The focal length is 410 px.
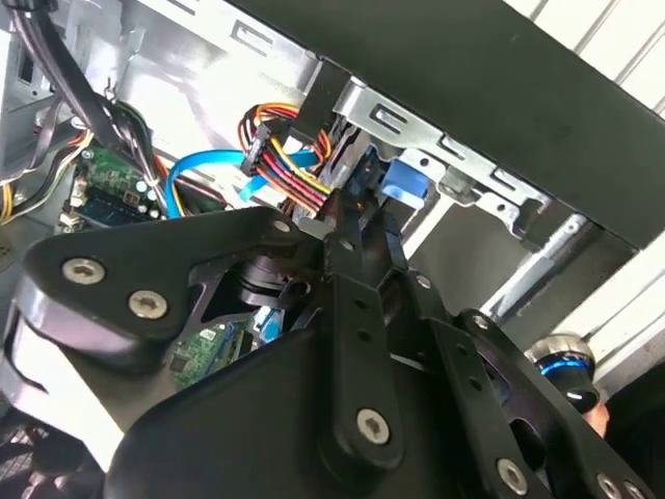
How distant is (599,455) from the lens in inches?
3.32

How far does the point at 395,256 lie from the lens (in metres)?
0.13

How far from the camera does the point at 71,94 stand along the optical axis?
17.0 cm

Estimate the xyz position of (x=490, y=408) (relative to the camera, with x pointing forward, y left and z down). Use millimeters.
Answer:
(79, -31, 31)

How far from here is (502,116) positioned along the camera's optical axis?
0.405 ft

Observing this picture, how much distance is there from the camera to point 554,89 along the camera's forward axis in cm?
11.9

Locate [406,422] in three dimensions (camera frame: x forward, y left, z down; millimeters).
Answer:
(76, -14, 32)

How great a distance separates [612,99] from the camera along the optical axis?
4.73 inches

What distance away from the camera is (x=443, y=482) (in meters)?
0.07

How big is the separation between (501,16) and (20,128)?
23.4cm

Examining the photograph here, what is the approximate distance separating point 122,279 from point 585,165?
5.34 inches

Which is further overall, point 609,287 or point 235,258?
point 609,287

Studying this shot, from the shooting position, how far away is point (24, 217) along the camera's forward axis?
333 mm

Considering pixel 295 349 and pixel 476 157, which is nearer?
pixel 295 349

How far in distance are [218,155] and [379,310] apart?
122mm

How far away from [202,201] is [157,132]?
79 mm

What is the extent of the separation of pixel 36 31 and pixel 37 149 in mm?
94

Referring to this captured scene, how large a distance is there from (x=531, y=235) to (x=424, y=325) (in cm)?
7.4

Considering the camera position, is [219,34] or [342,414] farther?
[219,34]

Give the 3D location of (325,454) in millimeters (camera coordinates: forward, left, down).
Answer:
(61, 1, 31)

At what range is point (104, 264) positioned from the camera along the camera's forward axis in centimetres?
7.1

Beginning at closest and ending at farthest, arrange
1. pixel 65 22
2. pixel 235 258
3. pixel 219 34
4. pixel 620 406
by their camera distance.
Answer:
1. pixel 235 258
2. pixel 219 34
3. pixel 65 22
4. pixel 620 406

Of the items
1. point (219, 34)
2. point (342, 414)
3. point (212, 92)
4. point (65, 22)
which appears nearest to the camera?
point (342, 414)
